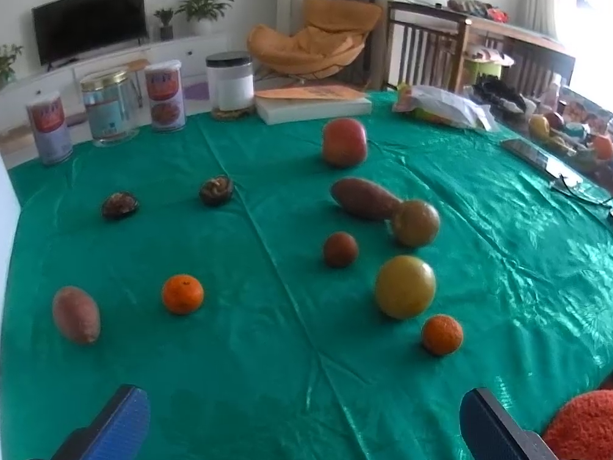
<question>The oval reddish fruit at pixel (345, 140): how wide? Roughly is fine.</question>
<answer>6 cm</answer>
<question>How far away does the brown sweet potato at pixel (362, 198) sit from the point where this was shot? Roughly is fine.</question>
<answer>39 cm</answer>
<question>Could you work out the distance between the brown sweet potato at pixel (362, 198) and the small orange at pixel (183, 294)? Roughly is fine.</question>
<answer>21 cm</answer>
